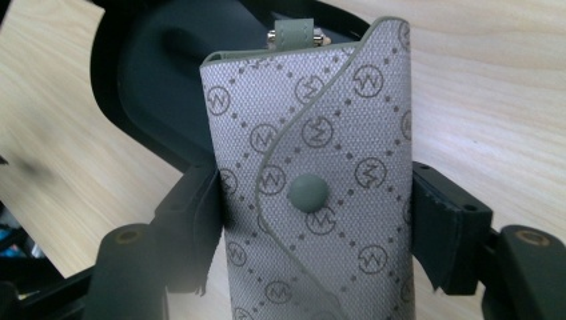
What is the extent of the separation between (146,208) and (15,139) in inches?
9.44

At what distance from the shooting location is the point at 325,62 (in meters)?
0.073

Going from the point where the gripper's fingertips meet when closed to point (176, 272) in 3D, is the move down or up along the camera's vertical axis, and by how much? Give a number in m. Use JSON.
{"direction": "down", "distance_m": 0.021}

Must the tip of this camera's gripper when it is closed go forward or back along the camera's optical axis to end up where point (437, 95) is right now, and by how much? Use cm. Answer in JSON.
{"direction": "forward", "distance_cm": 7.6}

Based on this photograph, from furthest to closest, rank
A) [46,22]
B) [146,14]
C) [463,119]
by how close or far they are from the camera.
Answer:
[46,22], [146,14], [463,119]

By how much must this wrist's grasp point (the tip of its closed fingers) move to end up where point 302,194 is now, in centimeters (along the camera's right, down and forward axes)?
(-0.4, 0.3, -3.5)

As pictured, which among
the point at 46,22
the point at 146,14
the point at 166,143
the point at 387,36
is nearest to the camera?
the point at 387,36

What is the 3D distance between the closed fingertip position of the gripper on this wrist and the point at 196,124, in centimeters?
17.2

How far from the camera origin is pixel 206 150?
251 mm

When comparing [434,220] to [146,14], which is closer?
[434,220]

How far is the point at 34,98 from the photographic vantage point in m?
0.356

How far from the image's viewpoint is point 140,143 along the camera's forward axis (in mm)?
255

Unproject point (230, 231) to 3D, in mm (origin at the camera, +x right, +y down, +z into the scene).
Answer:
(-16, 21, 87)

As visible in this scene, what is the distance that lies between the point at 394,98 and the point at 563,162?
158 millimetres

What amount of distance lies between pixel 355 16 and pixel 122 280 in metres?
0.184

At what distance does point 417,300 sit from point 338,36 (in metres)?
0.187

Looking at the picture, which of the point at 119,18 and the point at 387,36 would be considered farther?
the point at 119,18

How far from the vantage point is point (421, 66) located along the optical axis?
194 millimetres

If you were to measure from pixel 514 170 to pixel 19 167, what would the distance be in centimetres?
49.8

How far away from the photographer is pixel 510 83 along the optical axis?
0.571 ft

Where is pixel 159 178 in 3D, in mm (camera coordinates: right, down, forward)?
(-114, 17, 269)

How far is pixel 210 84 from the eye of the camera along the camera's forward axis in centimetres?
7.9

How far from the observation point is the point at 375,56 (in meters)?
0.071

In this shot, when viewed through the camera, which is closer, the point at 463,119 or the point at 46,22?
the point at 463,119

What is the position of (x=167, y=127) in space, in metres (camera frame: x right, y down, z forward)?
(-0.107, -0.030, 0.270)

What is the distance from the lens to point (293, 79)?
0.244ft

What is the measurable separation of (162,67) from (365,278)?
0.271m
